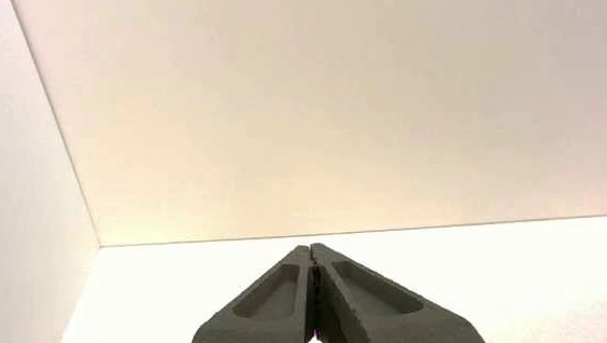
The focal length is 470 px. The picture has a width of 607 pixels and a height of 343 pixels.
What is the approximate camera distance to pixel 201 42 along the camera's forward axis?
0.50 meters

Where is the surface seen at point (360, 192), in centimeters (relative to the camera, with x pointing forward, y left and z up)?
(60.9, -7.2, -2.8)

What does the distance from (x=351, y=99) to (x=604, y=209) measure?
1.273 ft

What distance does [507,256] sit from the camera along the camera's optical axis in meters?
0.59

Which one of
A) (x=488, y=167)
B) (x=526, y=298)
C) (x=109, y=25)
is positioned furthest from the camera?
(x=488, y=167)

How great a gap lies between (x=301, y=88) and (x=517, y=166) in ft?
0.96

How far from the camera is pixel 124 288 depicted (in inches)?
22.61

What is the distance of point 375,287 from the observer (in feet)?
0.33

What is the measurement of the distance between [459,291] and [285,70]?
12.73 inches

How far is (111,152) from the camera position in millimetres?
560

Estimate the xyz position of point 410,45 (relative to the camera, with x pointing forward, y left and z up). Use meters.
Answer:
(0.513, -0.115, 0.135)

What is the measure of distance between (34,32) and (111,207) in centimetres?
23.1

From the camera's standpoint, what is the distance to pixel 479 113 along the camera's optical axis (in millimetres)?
559

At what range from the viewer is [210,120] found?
1.786 feet

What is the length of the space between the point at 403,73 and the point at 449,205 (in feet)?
0.66

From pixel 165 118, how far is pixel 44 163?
0.14 meters

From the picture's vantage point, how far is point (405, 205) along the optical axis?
2.048ft

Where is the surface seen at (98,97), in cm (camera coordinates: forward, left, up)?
(52.3, 23.3, 8.4)

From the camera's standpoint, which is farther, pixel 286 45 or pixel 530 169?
pixel 530 169

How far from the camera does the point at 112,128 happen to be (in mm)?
544

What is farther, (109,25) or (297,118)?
(297,118)

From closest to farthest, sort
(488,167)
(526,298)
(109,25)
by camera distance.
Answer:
(109,25)
(526,298)
(488,167)
